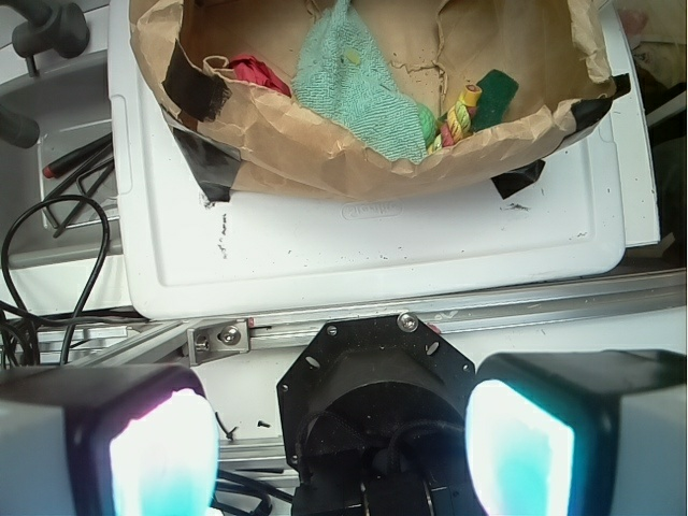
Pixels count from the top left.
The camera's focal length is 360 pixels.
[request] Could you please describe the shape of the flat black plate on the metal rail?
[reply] The black plate has an angular outline with cut-off corners, like part of an octagon.
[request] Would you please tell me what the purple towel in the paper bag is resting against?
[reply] The towel in the paper bag is actually a pale teal green, not purple, and it rests against the bag's side.
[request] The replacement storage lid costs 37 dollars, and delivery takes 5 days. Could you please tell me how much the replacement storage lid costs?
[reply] 37 dollars
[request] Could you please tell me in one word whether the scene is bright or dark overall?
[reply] Bright
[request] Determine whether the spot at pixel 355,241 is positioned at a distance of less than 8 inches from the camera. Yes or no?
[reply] no
